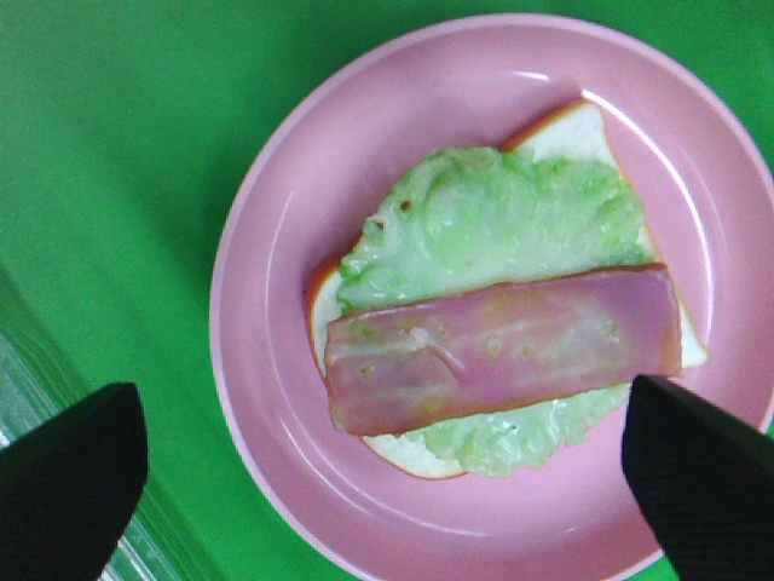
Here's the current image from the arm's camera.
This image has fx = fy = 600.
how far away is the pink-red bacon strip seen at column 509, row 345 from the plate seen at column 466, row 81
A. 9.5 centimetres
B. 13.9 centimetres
A
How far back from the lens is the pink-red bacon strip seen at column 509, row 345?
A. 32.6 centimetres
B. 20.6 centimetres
B
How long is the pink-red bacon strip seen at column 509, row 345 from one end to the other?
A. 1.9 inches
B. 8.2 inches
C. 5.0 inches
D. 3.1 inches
C
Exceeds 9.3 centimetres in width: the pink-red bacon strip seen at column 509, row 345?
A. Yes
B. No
B
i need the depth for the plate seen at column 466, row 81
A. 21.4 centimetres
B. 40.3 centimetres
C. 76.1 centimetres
A
